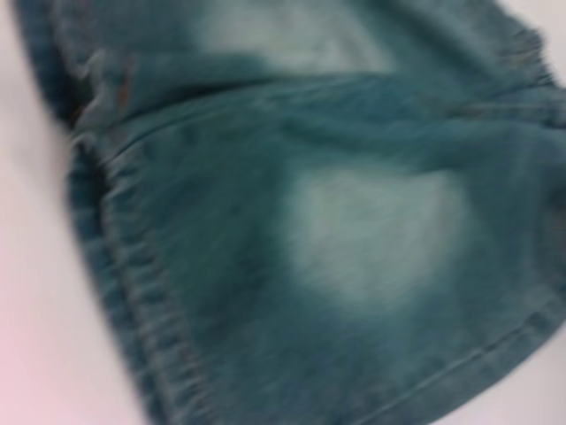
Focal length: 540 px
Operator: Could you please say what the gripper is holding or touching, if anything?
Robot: Nothing visible; no gripper is in view
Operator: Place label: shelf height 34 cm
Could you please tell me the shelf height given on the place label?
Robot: 34 cm
Operator: Which sits further from the lens, the surface at 441,344 or the surface at 378,42?
Robot: The surface at 378,42
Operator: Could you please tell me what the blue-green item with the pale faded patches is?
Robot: It is a pair of denim shorts.
Operator: How far from the camera would you say the shorts @ 355,229 is?
Robot: 32.1 cm
Operator: Need depth of the surface at 476,143 from the camera.
Robot: 39.9 cm
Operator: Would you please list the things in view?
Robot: Denim shorts on a white surface
